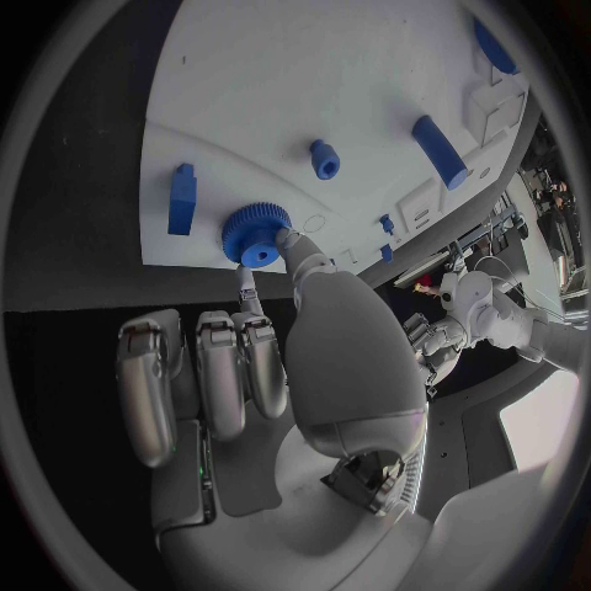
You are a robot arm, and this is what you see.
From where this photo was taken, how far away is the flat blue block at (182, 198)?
~0.060 m

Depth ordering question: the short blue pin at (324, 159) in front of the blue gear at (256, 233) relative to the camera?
Yes

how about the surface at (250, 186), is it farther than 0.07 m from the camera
Yes

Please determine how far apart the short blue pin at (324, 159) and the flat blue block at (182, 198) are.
~0.066 m

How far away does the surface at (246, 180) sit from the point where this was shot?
~0.091 m

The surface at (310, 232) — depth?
~0.165 m

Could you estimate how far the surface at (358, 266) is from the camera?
~0.320 m

